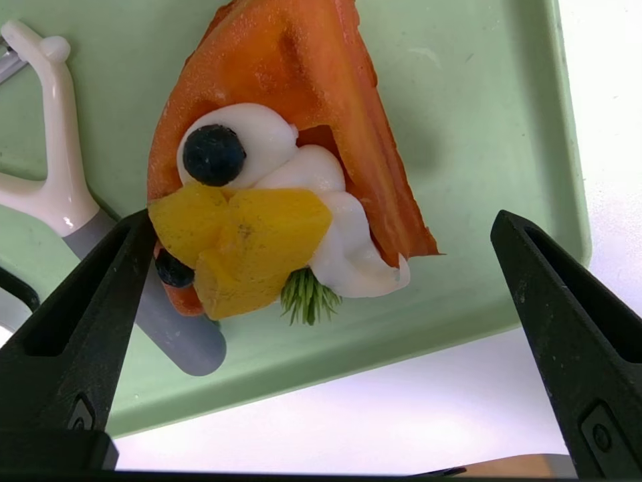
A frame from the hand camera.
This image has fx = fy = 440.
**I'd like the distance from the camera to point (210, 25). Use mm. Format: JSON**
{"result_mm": 114}

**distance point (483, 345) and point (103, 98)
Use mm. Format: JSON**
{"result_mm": 191}

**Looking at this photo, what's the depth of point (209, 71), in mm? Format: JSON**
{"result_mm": 90}

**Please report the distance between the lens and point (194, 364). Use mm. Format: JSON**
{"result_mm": 179}

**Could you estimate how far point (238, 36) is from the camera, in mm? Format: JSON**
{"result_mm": 87}

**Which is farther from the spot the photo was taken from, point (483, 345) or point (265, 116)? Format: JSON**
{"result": "point (483, 345)"}

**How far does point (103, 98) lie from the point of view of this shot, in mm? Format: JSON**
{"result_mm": 131}

